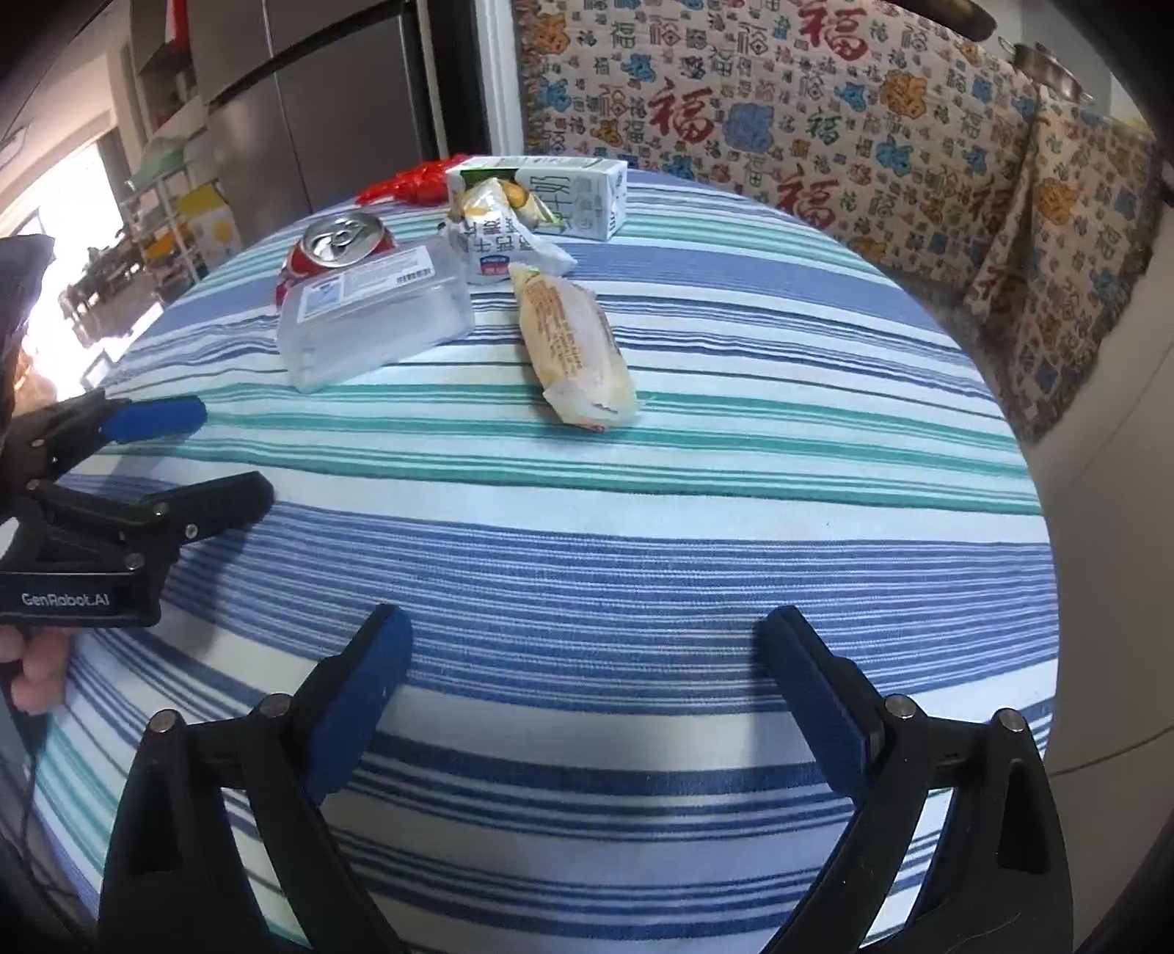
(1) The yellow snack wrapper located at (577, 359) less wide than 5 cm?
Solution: Yes
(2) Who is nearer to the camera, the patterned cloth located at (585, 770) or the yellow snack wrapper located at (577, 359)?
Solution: The patterned cloth
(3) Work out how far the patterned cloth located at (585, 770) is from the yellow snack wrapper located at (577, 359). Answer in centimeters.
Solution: 11.8 cm
